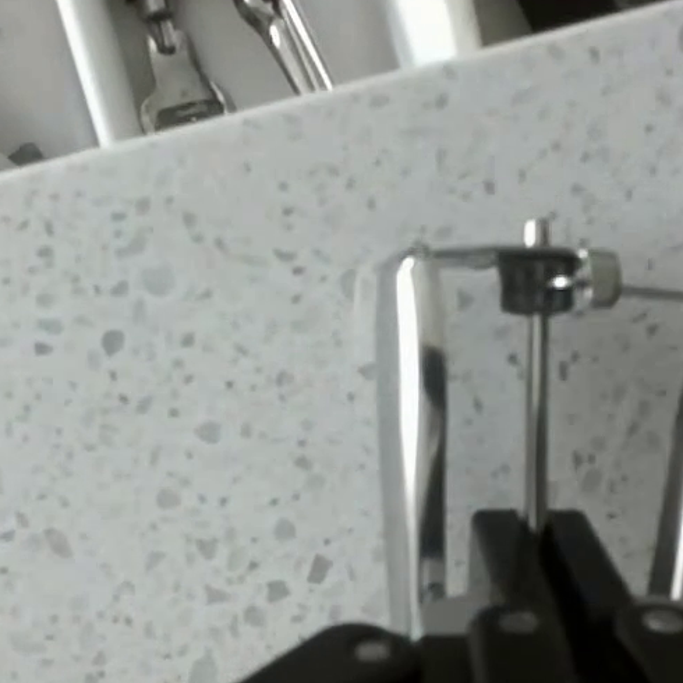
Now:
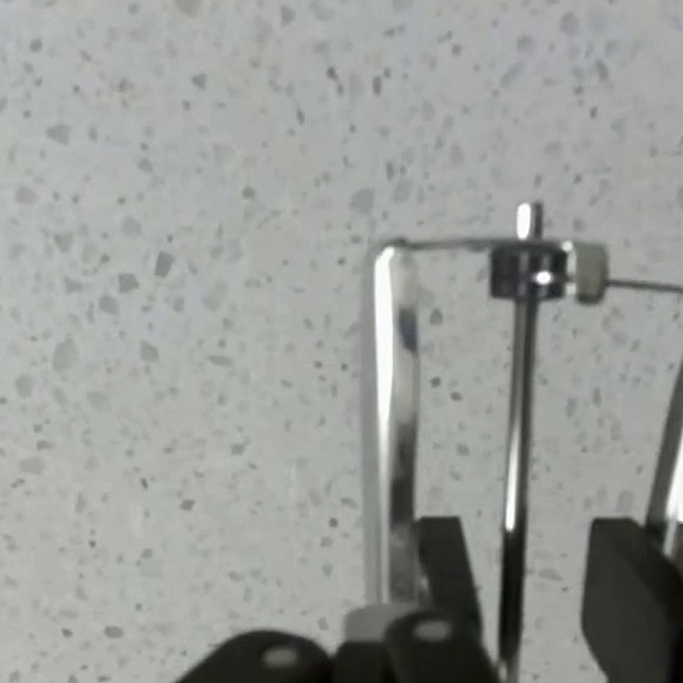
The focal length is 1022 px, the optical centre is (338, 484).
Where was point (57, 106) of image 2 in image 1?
[208, 402]
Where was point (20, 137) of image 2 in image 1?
[165, 436]
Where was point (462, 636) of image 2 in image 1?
on the gripper
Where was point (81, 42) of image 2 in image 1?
[238, 334]
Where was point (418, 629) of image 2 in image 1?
on the gripper
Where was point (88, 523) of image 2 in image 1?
out of view
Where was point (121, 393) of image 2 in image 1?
out of view
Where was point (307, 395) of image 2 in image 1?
out of view
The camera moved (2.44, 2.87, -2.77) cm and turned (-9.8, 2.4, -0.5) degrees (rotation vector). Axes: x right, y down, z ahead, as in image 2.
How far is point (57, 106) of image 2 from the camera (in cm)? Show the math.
In image 1: (208, 402)
Lens distortion: small
With the camera's turn undone = (208, 402) rotated by (9.8, -2.4, 0.5) degrees = (161, 219)
Disparity in y = 219 - 106 = 113 px
Pixels from centre = 219 - 484 = -265 px
Depth = (focal length * move down - pixels from centre * move ahead) / disparity = (1022 * 2.87 - (-265) * (-2.77)) / 113 = (2933.14 - 734.05) / 113 = 2199.09 / 113 = 19.5 cm
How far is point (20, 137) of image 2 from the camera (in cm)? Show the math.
In image 1: (165, 436)
Lens distortion: small
With the camera's turn undone = (165, 436) rotated by (9.8, -2.4, 0.5) degrees = (117, 255)
Disparity in y = 255 - 137 = 118 px
Pixels from centre = 255 - 484 = -229 px
Depth = (focal length * move down - pixels from centre * move ahead) / disparity = (1022 * 2.87 - (-229) * (-2.77)) / 118 = (2933.14 - 634.33) / 118 = 2298.81 / 118 = 19.5 cm
